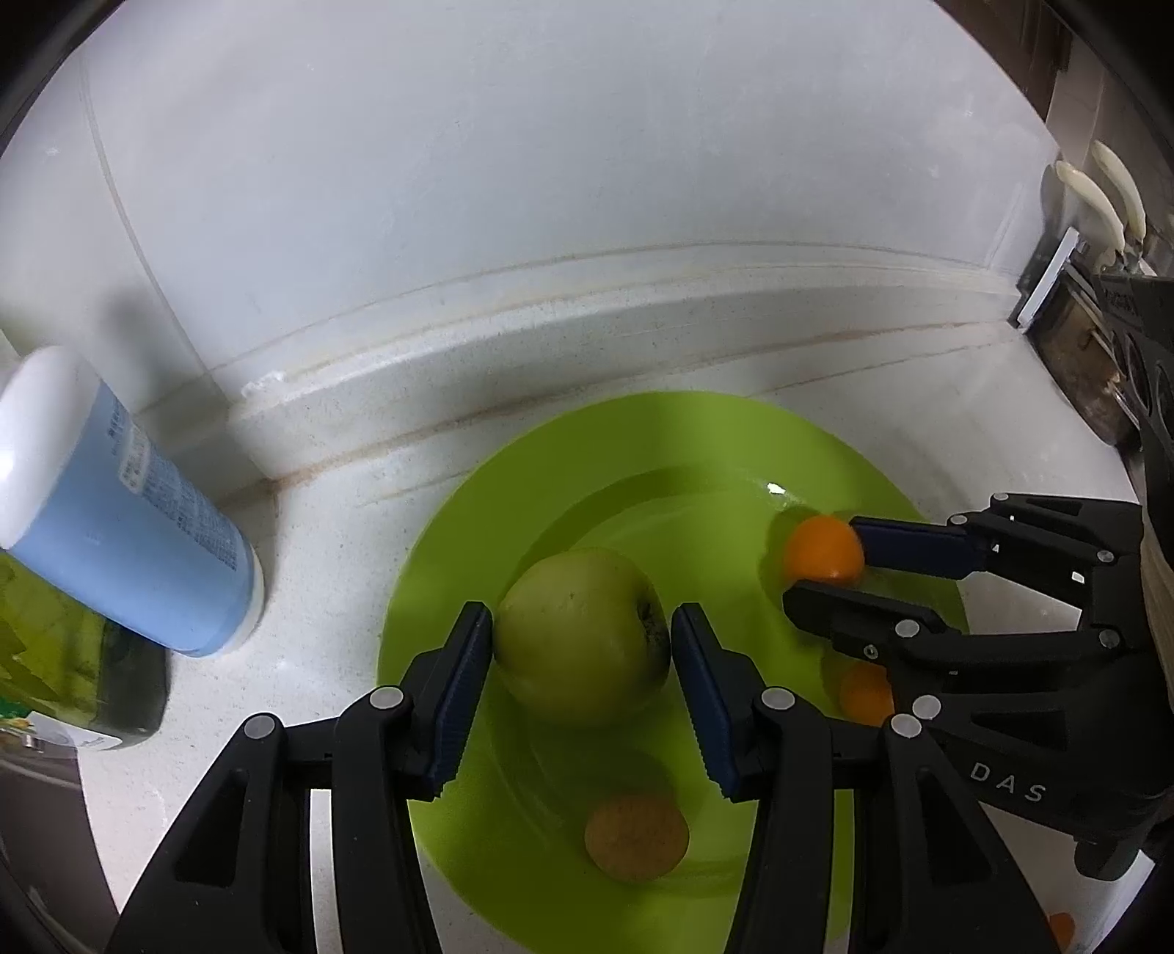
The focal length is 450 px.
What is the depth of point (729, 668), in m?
0.085
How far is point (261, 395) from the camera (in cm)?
14.8
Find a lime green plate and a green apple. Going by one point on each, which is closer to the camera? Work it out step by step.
Lime green plate: pixel (478, 529), depth ≈ 15.0 cm
Green apple: pixel (580, 635), depth ≈ 9.4 cm
Depths: 9.4 < 15.0
Closer to the camera: green apple
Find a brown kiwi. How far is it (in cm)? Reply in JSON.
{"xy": [637, 837], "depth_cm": 9.4}
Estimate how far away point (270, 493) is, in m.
0.177
